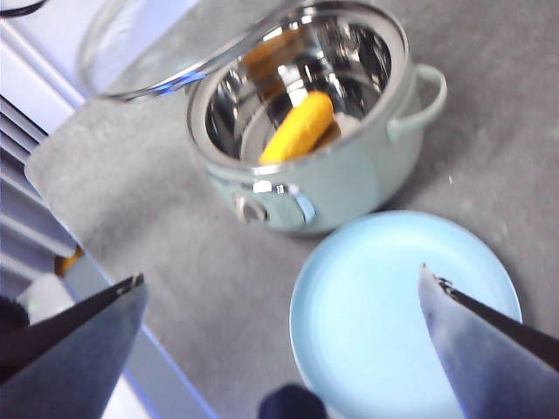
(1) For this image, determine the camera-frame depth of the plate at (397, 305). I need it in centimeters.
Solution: 37 centimeters
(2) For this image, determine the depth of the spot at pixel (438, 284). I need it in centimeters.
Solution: 12 centimeters
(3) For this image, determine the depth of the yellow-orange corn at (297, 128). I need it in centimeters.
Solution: 43 centimeters
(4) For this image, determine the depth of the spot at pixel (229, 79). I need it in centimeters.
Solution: 47 centimeters
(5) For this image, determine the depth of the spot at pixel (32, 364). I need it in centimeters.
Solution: 8 centimeters
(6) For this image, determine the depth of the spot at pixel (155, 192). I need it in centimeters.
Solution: 58 centimeters
